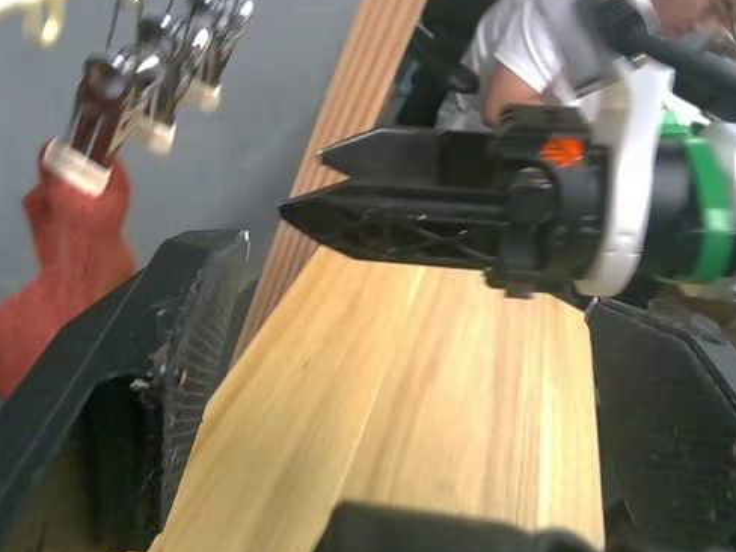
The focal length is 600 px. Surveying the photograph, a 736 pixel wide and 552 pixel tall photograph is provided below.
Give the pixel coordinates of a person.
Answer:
(507, 42)

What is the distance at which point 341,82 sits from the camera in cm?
49.2

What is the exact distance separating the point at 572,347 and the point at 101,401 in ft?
1.894

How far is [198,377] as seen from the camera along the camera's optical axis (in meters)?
0.076

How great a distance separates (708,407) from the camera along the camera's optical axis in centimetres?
7.2

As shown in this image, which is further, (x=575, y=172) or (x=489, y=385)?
(x=489, y=385)

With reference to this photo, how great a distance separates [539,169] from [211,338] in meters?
0.131

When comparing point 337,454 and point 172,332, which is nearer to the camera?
point 172,332

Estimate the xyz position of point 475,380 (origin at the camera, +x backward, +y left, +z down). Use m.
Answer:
(-0.527, -0.094, 0.092)

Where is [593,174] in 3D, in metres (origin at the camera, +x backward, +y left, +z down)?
(-0.181, -0.069, -0.031)

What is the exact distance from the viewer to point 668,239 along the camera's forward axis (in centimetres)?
19.0

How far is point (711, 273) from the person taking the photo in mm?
193

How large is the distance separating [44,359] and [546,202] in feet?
0.485

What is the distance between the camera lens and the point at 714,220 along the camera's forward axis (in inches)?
7.29

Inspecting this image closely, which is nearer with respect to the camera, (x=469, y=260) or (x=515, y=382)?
(x=469, y=260)

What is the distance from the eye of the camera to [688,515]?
73 mm

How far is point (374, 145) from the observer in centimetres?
23.4

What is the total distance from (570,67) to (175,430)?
0.148 metres
